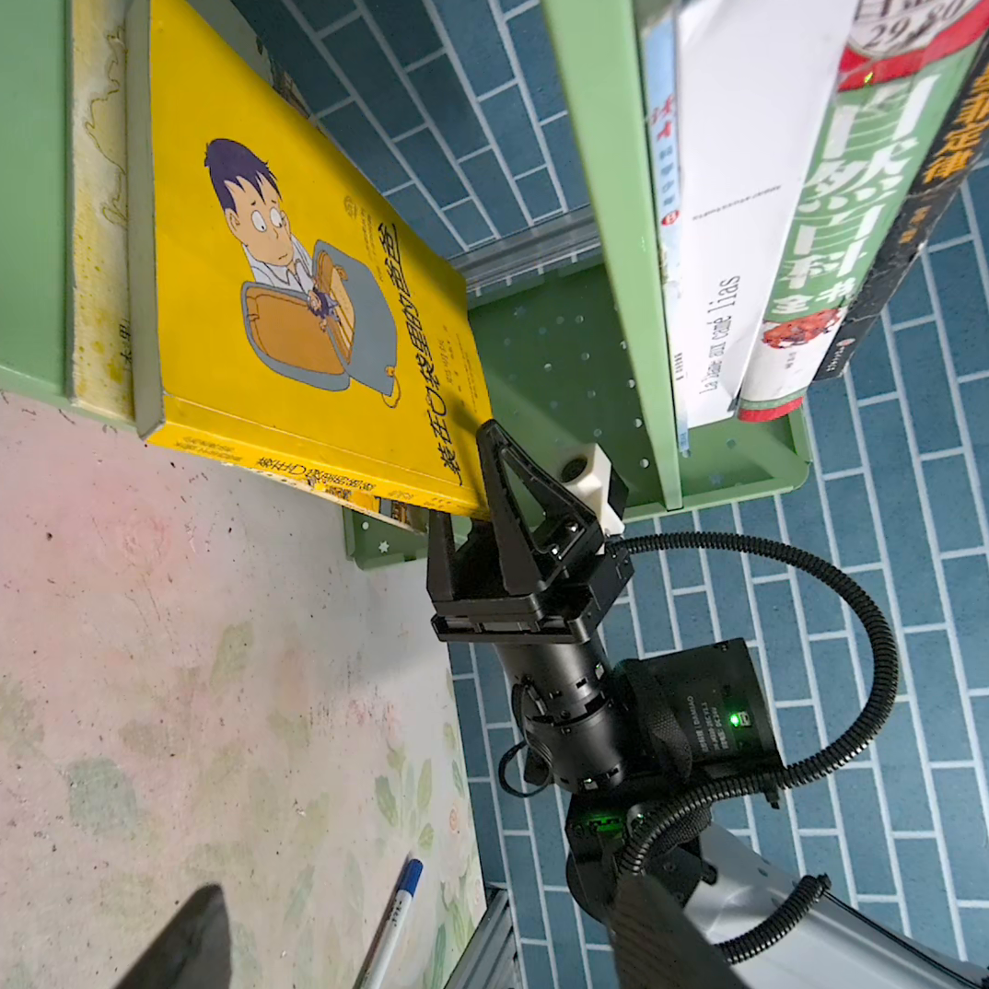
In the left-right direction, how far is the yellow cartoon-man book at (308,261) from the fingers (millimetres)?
41 mm to the left
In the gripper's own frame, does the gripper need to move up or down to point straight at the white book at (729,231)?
up
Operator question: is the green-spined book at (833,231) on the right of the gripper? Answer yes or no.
yes
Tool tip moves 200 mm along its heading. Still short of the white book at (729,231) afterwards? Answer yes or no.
no
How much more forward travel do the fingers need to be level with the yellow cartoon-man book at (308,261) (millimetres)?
197 mm
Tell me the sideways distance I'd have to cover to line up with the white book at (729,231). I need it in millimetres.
76 mm to the right
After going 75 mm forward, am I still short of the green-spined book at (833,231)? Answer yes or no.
yes
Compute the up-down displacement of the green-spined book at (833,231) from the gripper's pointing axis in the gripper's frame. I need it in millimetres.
84 mm up
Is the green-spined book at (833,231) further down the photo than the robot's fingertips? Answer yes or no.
no
